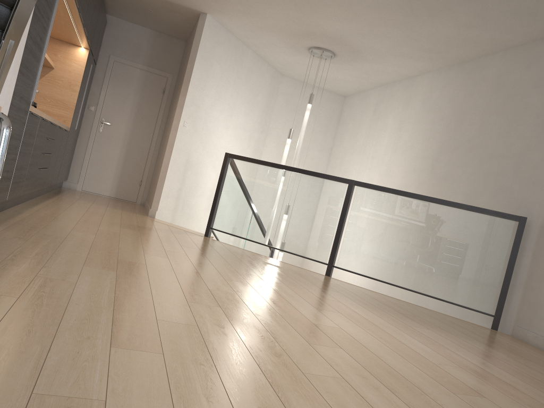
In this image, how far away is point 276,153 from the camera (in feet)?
26.6

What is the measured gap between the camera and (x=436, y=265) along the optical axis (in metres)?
4.31

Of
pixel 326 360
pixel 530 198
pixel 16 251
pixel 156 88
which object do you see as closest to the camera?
pixel 326 360

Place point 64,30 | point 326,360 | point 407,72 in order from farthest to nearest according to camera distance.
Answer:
1. point 407,72
2. point 64,30
3. point 326,360

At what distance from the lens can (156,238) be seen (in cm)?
431

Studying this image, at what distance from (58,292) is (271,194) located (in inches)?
129

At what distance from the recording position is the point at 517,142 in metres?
4.41

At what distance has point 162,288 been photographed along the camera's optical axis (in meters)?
2.56

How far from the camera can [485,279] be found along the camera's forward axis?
4.12 m

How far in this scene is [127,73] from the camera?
7286 millimetres

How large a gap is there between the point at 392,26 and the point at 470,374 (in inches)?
149

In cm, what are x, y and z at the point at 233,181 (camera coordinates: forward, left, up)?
(537, 44, 25)

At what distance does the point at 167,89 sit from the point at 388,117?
345cm

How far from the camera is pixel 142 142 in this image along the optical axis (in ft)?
24.4

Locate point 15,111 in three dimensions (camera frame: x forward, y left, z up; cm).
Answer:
(312, 170, 61)

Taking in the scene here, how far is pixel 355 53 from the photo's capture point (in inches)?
239

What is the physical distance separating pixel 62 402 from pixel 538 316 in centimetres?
375

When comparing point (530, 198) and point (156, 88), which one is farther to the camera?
point (156, 88)

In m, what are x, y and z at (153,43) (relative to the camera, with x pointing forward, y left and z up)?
(7.36, 1.86, 2.51)

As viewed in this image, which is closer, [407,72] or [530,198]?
[530,198]

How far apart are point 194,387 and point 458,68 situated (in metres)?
5.21

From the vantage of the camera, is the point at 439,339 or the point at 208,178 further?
the point at 208,178

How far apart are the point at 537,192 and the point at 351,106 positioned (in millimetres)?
4367
